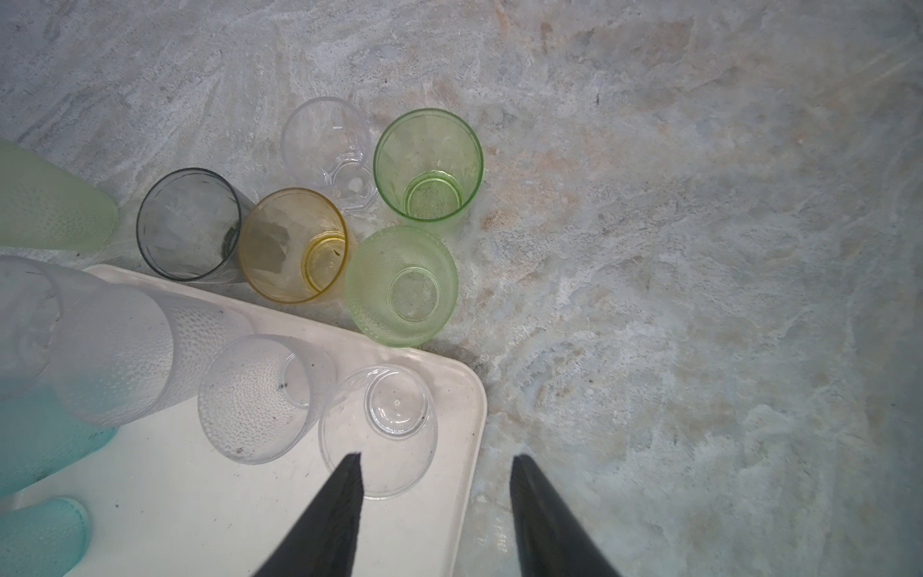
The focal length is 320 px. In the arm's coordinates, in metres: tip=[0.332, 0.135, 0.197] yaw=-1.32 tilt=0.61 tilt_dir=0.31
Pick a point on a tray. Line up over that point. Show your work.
Tray: at (187, 511)
Going straight down, the gripper lands at: (443, 383)
Offset right in the picture ~ -0.216 m
Offset up in the picture ~ -0.099 m
Picture right, in the arm's axes = (cos(yaw), sin(yaw)) = (cos(-1.32), sin(-1.32)) = (0.248, -0.969)
Picture up, in the arm's axes = (-sin(yaw), cos(yaw)) = (0.969, 0.248)
Move = offset right * picture right + offset up * picture up = -0.216 * (0.248, -0.969) + (-0.099) * (0.969, 0.248) = (-0.149, 0.185) m
Goal = tip + move = (0.332, 0.135) + (-0.149, 0.185) = (0.183, 0.320) m
Distance to move = sqrt((-0.149)**2 + 0.185**2) = 0.238 m
Lined up before moving (within 0.02 m)? 0.238 >= 0.02, so no
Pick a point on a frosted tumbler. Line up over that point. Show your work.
Frosted tumbler: at (56, 213)
Going straight down, the gripper lands at: (443, 383)
Offset right in the picture ~ -0.314 m
Offset up in the picture ~ 0.132 m
Picture right, in the arm's axes = (cos(yaw), sin(yaw)) = (cos(-1.32), sin(-1.32)) = (0.248, -0.969)
Picture up, in the arm's axes = (-sin(yaw), cos(yaw)) = (0.969, 0.248)
Move = offset right * picture right + offset up * picture up = -0.314 * (0.248, -0.969) + 0.132 * (0.969, 0.248) = (0.050, 0.337) m
Goal = tip + move = (0.332, 0.135) + (0.050, 0.337) = (0.382, 0.472) m
Distance to move = sqrt(0.050**2 + 0.337**2) = 0.341 m
Lined up before moving (within 0.02 m)? 0.341 >= 0.02, so no
